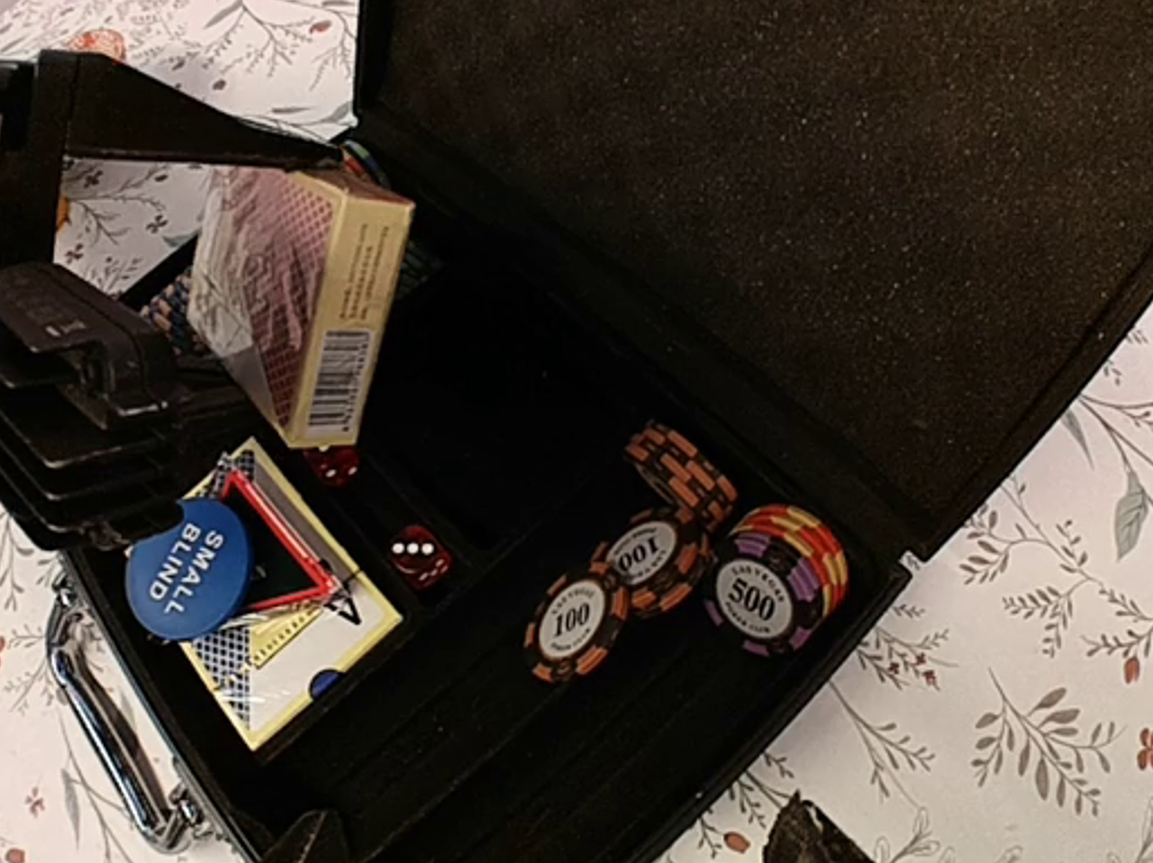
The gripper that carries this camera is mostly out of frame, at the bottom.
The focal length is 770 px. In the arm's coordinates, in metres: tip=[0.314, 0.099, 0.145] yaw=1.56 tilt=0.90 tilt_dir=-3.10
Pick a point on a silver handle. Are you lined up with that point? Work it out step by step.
Silver handle: pixel (167, 821)
Going straight down, the gripper lands at: (592, 826)
Offset right in the image ≈ -0.146 m
Offset up in the image ≈ -0.006 m
Image right, in the arm's axes = (cos(yaw), sin(yaw)) = (cos(1.56), sin(1.56)) = (0.011, 1.000)
Image up, in the arm's axes = (-sin(yaw), cos(yaw)) = (-1.000, 0.011)
Move = offset right × image right + offset up × image up = -0.146 × (0.011, 1.000) + (-0.006) × (-1.000, 0.011) = (0.004, -0.146) m
Goal = tip + move = (0.314, 0.099) + (0.004, -0.146) = (0.318, -0.047) m
Length of the move = √(0.004² + (-0.146)²) = 0.146 m
Lined up (within 0.02 m)? 0.146 ≥ 0.02, so no
